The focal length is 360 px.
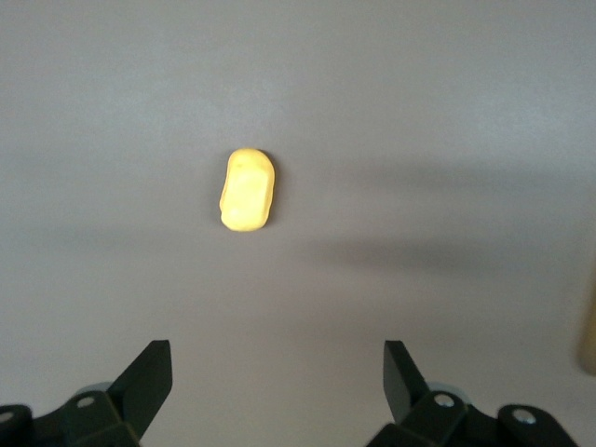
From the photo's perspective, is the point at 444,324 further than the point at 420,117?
Yes

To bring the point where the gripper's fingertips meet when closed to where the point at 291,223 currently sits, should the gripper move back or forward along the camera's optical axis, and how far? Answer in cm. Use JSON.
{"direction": "forward", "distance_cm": 27.1}

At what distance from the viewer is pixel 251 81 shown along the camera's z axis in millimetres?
404

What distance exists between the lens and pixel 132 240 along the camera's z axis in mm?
453

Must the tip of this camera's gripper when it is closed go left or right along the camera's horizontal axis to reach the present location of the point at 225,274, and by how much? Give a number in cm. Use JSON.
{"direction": "left", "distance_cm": 8.4}

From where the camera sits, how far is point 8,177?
1.466 ft

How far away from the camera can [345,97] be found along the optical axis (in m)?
0.401

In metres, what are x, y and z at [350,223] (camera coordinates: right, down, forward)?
(0.059, -0.004, 0.430)

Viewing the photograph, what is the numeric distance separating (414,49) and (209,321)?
15.93 inches

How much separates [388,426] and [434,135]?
1.223 ft

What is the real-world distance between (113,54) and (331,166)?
279 mm

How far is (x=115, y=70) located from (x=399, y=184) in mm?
352

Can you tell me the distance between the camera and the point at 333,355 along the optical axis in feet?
1.531

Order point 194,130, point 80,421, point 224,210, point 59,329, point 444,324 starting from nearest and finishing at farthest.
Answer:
point 80,421 → point 224,210 → point 194,130 → point 444,324 → point 59,329

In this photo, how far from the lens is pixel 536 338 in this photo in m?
0.444

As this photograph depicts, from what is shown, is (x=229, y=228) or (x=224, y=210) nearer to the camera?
(x=224, y=210)

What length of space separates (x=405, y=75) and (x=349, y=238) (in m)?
0.192

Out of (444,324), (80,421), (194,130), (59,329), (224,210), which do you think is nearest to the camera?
(80,421)

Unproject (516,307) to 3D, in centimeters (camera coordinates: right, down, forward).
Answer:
(26.3, 9.8, 43.8)

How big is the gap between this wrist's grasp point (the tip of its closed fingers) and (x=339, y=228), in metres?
0.280

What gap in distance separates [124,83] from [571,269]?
567mm

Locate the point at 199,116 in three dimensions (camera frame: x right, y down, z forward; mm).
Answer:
(-117, -128, 416)

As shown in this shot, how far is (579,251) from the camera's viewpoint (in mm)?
419

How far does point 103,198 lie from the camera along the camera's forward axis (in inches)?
17.49

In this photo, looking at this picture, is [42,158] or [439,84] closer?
[439,84]

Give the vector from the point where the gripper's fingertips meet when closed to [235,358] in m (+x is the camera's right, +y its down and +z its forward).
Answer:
(-0.077, 0.111, 0.313)

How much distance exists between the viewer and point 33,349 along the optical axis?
498mm
